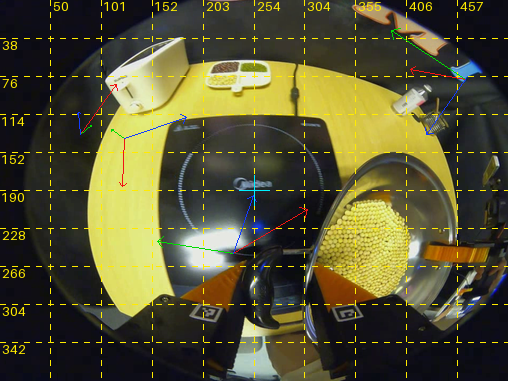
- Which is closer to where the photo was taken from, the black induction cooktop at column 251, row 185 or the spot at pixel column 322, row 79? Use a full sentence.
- Of the black induction cooktop at column 251, row 185 and the spot at pixel column 322, row 79, the camera is closer to the black induction cooktop at column 251, row 185.
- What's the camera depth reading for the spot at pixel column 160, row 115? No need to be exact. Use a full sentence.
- The spot at pixel column 160, row 115 sits 29 cm from the camera.
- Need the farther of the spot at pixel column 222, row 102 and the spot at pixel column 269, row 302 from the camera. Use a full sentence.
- As for the spot at pixel column 222, row 102 and the spot at pixel column 269, row 302, the farther away is the spot at pixel column 222, row 102.
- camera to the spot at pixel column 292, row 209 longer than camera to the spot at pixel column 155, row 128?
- no
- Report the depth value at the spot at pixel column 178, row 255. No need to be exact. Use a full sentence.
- Measured from the camera, the spot at pixel column 178, row 255 is 19 cm away.
